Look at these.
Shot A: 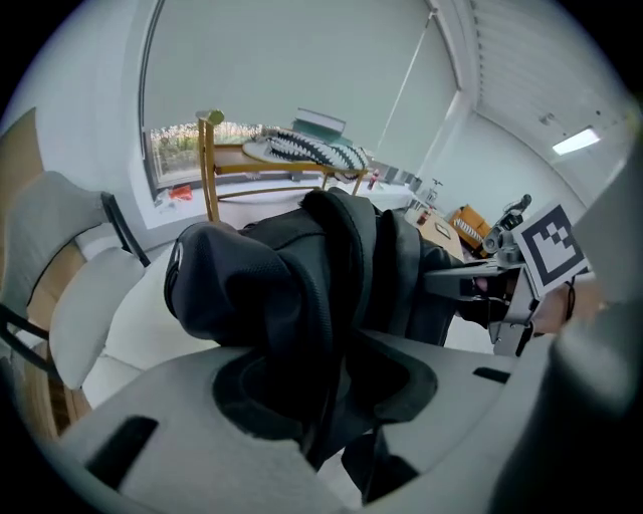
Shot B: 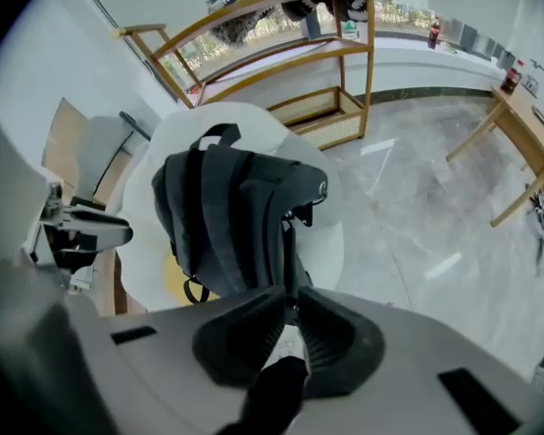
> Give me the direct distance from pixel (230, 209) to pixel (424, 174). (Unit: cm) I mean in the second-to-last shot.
Approx. 260.0 centimetres
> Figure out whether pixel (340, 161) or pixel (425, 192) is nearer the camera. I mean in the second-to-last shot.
Pixel (340, 161)
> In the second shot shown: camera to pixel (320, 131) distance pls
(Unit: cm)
Approx. 58.1 centimetres
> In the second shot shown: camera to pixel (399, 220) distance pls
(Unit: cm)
Approx. 47.7 centimetres
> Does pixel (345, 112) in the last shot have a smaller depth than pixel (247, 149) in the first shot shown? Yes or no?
No
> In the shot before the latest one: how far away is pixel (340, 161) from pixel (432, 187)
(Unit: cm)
Approx. 225.7 centimetres
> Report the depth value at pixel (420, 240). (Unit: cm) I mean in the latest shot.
Approx. 42.0 centimetres
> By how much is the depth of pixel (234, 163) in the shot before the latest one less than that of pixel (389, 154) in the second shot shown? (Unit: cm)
23.2 centimetres
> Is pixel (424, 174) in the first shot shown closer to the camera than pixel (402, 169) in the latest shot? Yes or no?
No
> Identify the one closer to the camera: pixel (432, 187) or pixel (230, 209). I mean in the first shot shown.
Pixel (230, 209)
